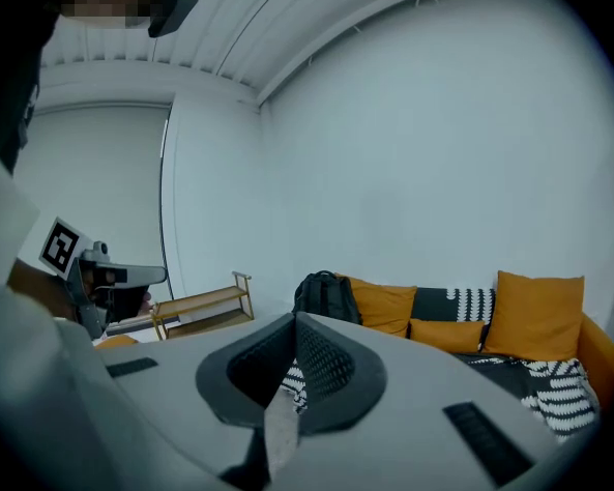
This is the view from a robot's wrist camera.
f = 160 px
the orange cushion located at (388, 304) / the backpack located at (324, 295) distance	13.1 in.
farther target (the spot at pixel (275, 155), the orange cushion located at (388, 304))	The spot at pixel (275, 155).
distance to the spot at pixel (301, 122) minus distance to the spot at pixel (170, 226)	10.9 in.
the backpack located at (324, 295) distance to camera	32.0 in.
